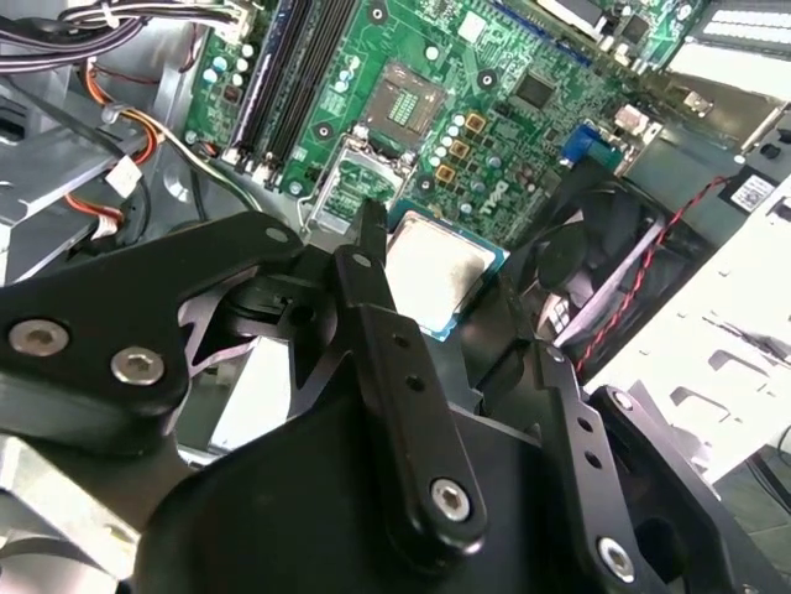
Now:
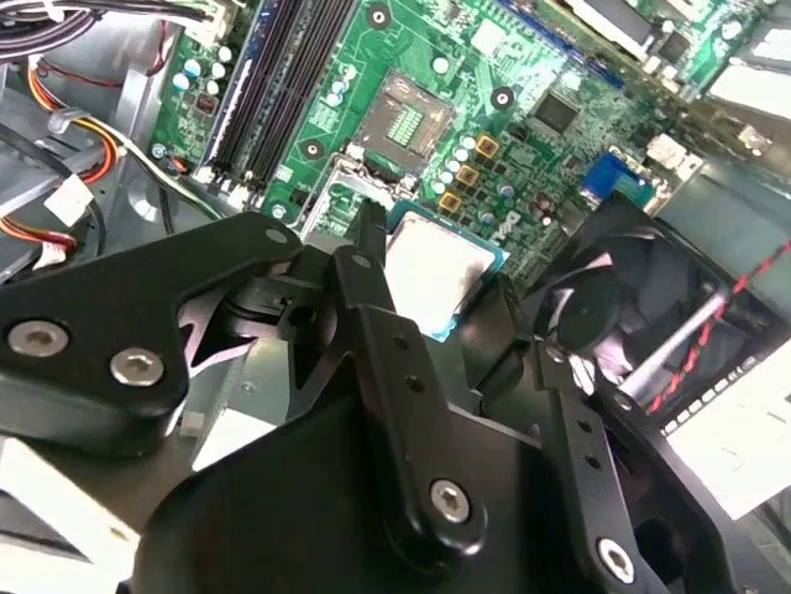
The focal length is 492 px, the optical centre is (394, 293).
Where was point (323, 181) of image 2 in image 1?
[333, 159]
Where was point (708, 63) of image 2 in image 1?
[666, 42]
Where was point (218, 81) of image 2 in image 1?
[241, 74]
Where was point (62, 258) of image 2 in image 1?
[114, 230]
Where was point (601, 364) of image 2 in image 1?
[573, 299]
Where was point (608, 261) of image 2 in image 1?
[581, 217]
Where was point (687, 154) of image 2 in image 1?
[650, 121]
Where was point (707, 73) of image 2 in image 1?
[666, 50]
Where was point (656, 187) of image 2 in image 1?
[624, 152]
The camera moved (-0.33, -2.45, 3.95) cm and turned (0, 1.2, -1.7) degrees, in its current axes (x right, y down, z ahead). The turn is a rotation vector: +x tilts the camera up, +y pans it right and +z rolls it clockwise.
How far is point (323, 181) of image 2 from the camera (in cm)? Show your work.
Same point in image 1: (333, 159)
Lens distortion: small
Corrected for the turn = (333, 159) rotated by (0, -1.2, 1.7) degrees = (327, 157)
Shift in y = 157 - 181 = -24 px
Pixels from centre = 157 - 293 = -136 px
Depth = (focal length × move down - pixels from centre × move ahead) / shift = (492 × (-2.45) - (-136) × 3.95) / (-24) = (-1205.4 - (-537.2)) / (-24) = -668.2 / (-24) = 27.8 cm
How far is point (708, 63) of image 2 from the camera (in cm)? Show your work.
Same point in image 1: (666, 42)
Lens distortion: small
Corrected for the turn = (666, 42) rotated by (0, -1.2, 1.7) degrees = (660, 53)
Shift in x = 660 - 708 = -48 px
Pixels from centre = 660 - 394 = 266 px
Depth = (focal length × move right - pixels from centre × move ahead) / shift = (492 × (-0.33) - 266 × 3.95) / (-48) = (-162.36 - 1050.7) / (-48) = -1213.06 / (-48) = 25.3 cm
